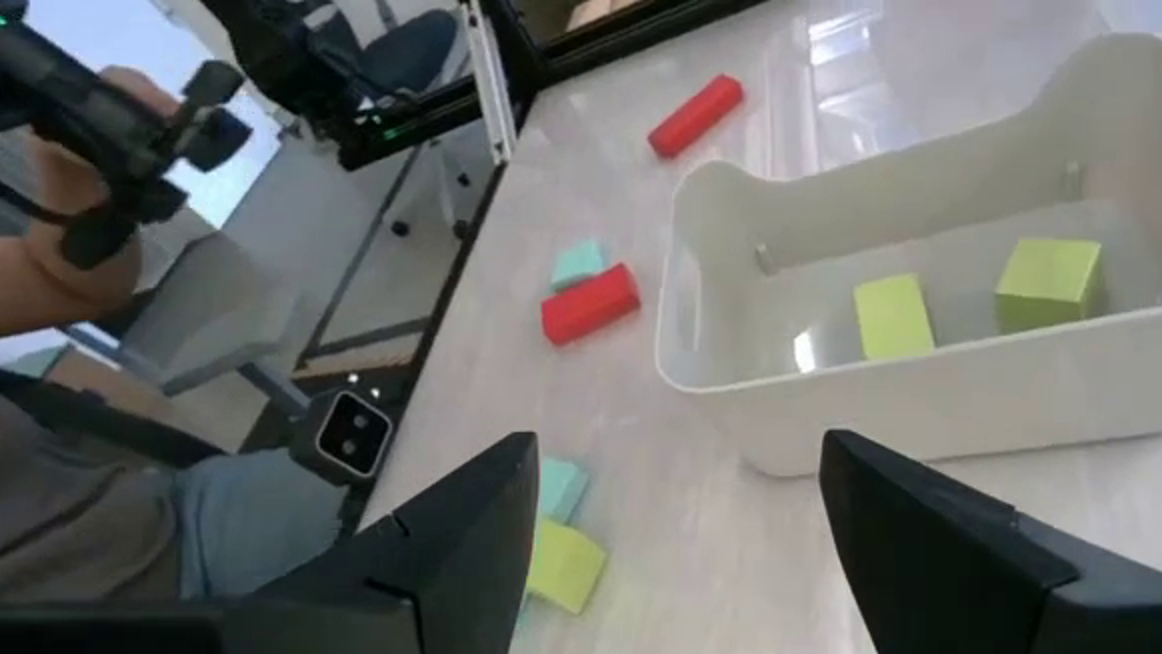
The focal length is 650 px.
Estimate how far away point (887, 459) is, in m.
0.09
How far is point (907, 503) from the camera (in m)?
0.08
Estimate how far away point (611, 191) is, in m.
0.49
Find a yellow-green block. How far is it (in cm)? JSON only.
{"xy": [893, 319], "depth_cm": 27.4}
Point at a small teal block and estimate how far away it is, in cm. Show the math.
Location: (583, 261)
Edge pixels: (553, 274), (602, 253)
Size in the image = √((602 − 553)² + (274 − 253)²) = 53 px
Actual size ≈ 3.6 cm
Depth = focal length × actual size / size in the image = 650 × 3.6 / 53 = 44.2 cm
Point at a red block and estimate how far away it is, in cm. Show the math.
Location: (703, 111)
Edge pixels: (655, 151), (738, 82)
Size in the image = √((738 − 655)² + (151 − 82)²) = 108 px
Actual size ≈ 7.9 cm
Depth = focal length × actual size / size in the image = 650 × 7.9 / 108 = 47.5 cm
